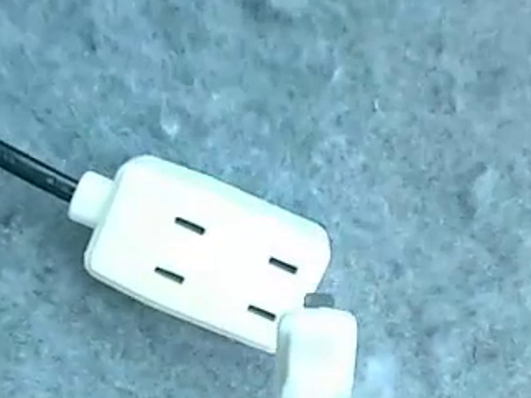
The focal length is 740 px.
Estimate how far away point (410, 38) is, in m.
0.172
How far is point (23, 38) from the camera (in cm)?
17.0
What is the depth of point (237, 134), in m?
0.177
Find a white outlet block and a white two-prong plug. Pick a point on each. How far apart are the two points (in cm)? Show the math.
White outlet block: pixel (206, 252), depth ≈ 16.7 cm
White two-prong plug: pixel (314, 362), depth ≈ 13.4 cm
Gap across the image ≈ 3.4 cm
Depth gap = 16.7 - 13.4 = 3.3 cm
Total distance = sqrt(gap across the image^2 + depth gap^2) = sqrt(3.4^2 + 3.3^2) = 4.7 cm
